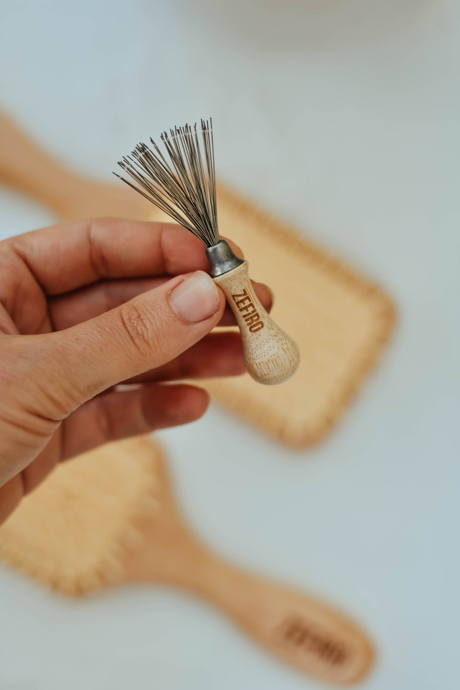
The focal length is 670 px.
> The hairbrush cleaning tool at column 201, row 219 — real length? Use centimetres.
roughly 8.8 cm
> In the real world, how wide is the wooden handle at column 270, row 614? Use centimetres.
roughly 2.9 cm
> Please compare the wooden handle at column 270, row 614 and the hairbrush cleaning tool at column 201, row 219 and say which is nearer to the camera.
the hairbrush cleaning tool
> Can you estimate how far the wooden handle at column 270, row 614 is from the hairbrush cleaning tool at column 201, row 219? Use centimetres.
roughly 20.5 cm
> Determine the length of the wooden handle at column 270, row 614. Use centimetres.
roughly 11.7 cm
